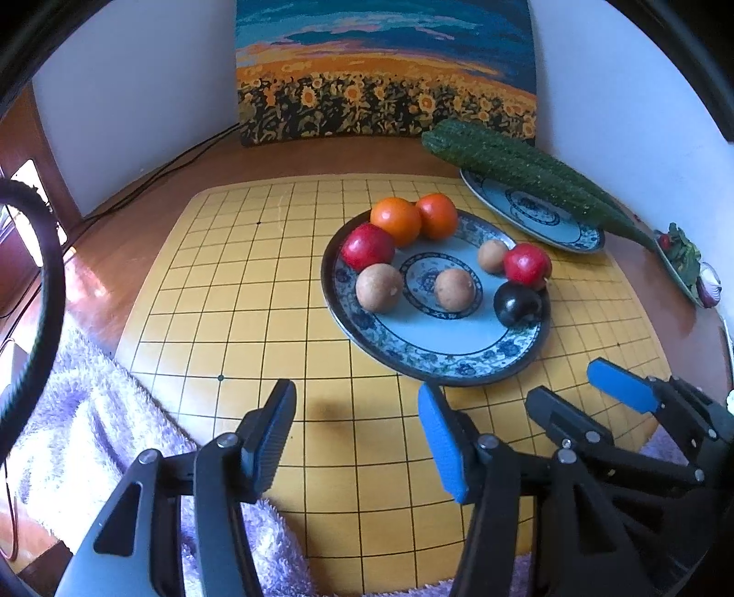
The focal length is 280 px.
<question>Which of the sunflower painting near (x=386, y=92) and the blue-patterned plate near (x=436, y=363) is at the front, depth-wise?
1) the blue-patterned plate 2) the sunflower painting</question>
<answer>1)</answer>
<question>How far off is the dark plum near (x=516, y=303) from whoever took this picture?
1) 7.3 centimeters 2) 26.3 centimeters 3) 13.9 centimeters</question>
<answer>3)</answer>
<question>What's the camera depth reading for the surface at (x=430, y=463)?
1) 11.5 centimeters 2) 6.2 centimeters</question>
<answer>1)</answer>
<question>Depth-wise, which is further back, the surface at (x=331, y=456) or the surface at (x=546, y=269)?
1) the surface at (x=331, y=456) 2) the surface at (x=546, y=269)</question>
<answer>2)</answer>
